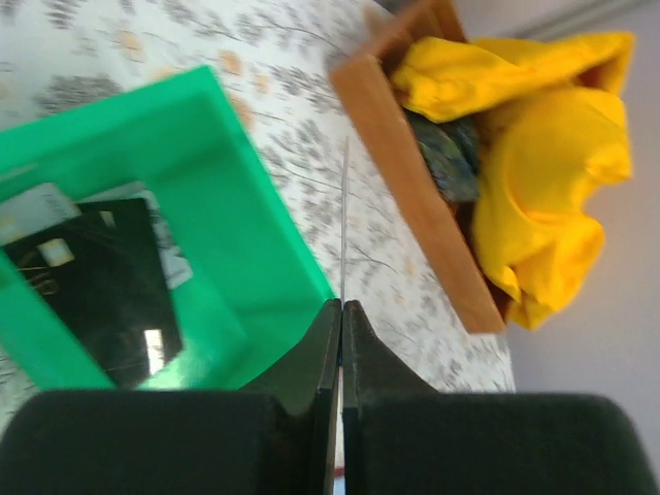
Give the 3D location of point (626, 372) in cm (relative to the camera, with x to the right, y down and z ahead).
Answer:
(41.2, 17.4, 59.1)

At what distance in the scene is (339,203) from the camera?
382 mm

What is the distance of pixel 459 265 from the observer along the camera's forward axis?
0.473 meters

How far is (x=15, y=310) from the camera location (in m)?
0.131

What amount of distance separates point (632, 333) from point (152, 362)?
2.039 feet

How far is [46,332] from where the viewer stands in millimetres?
136

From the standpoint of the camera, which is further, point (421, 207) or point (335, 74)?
point (421, 207)

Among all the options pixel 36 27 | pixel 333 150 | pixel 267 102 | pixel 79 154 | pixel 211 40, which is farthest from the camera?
pixel 333 150

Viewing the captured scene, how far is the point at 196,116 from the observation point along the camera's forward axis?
19.7cm

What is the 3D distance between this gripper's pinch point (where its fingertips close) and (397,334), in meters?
0.285

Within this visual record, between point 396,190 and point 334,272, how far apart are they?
129 millimetres

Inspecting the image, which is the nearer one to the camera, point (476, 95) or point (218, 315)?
point (218, 315)

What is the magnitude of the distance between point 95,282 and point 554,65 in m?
0.420

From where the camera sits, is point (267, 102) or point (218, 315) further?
point (267, 102)

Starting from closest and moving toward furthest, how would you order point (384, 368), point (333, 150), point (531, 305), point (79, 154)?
point (384, 368) < point (79, 154) < point (333, 150) < point (531, 305)

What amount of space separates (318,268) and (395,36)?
0.275 meters

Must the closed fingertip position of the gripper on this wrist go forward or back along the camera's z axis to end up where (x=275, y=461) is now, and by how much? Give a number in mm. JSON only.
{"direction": "back", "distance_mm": 113}

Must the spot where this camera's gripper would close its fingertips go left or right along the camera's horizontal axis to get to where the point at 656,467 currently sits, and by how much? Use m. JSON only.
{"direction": "right", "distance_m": 0.018}

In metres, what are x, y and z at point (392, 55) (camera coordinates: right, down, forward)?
(0.057, -0.176, 0.404)

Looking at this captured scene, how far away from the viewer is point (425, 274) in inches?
18.89

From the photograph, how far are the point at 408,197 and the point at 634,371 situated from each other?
43.0cm

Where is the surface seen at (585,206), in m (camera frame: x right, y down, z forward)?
(0.365, -0.058, 0.615)

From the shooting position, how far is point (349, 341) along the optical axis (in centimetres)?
10.2

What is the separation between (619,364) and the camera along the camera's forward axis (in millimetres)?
596

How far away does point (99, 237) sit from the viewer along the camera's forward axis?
21.6 centimetres

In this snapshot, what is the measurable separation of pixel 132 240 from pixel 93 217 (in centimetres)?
2.1

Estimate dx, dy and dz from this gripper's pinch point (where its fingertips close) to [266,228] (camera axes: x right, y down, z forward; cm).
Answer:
(-3.6, -3.0, 7.1)
